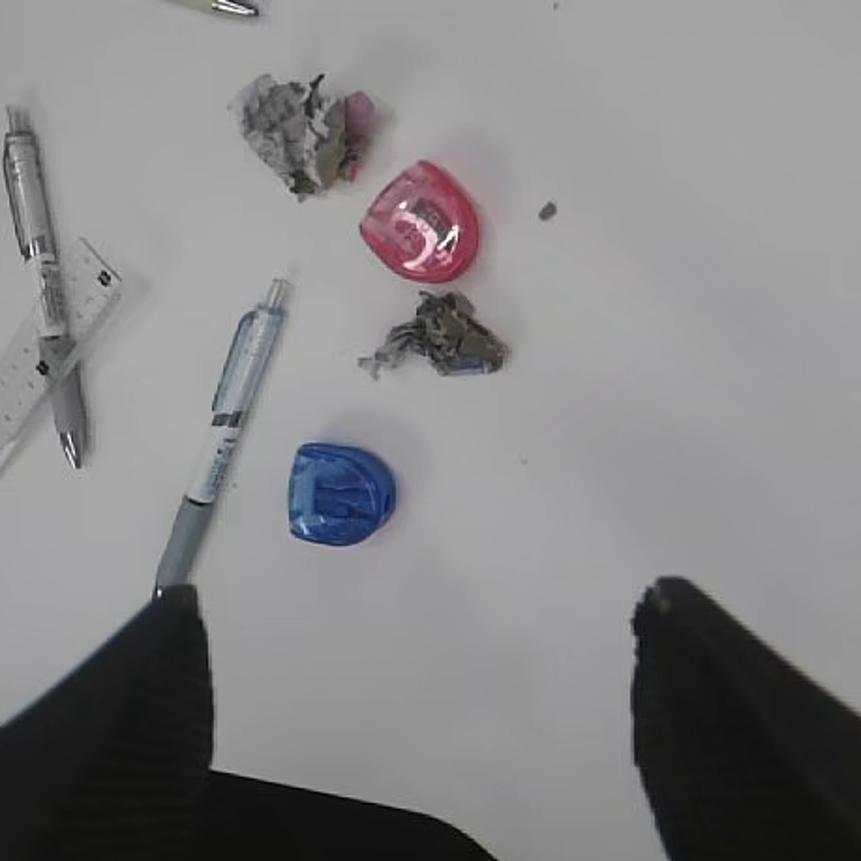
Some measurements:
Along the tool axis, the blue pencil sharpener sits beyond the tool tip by 0.205 m.
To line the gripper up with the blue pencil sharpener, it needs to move 0.025 m to the left.
